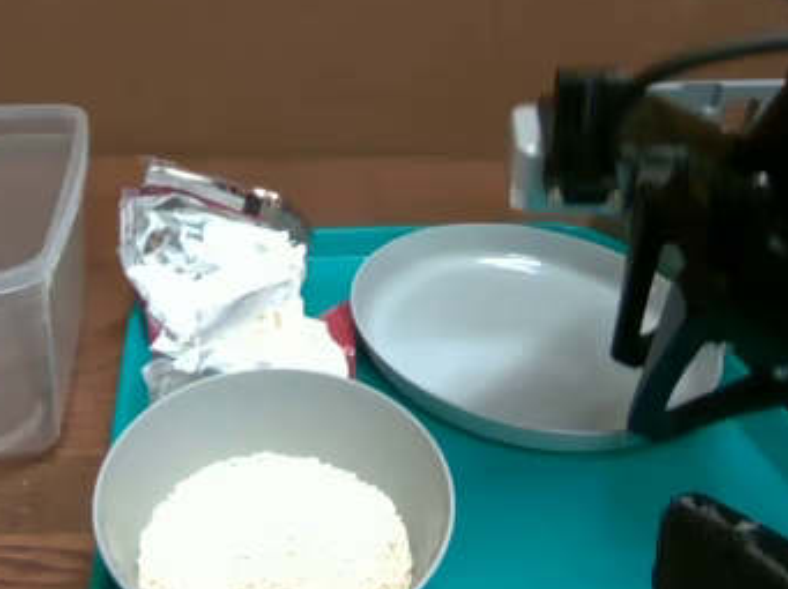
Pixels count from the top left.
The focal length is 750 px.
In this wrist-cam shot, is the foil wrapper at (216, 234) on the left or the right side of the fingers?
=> left
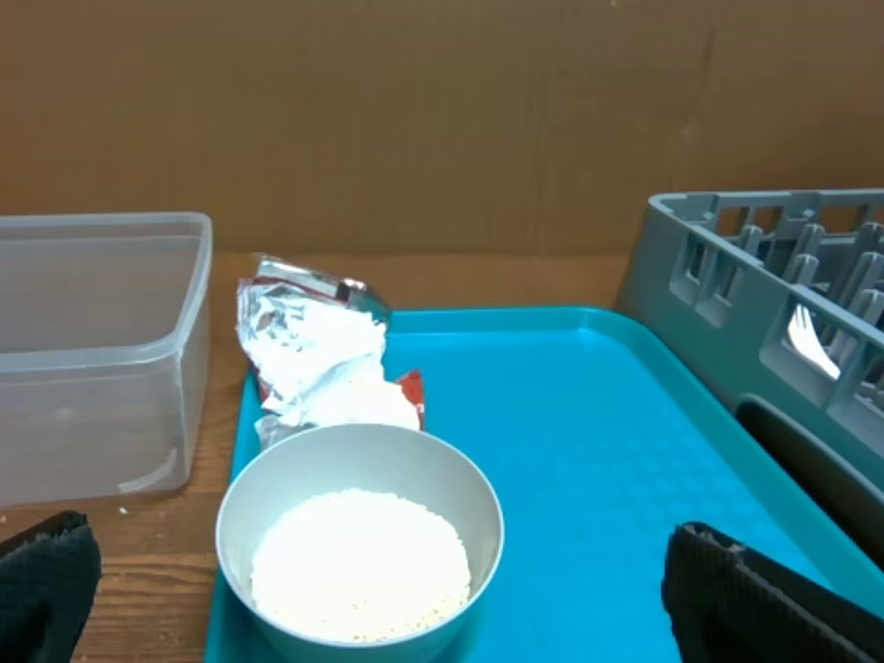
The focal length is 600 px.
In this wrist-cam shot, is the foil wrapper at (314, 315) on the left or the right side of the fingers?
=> left
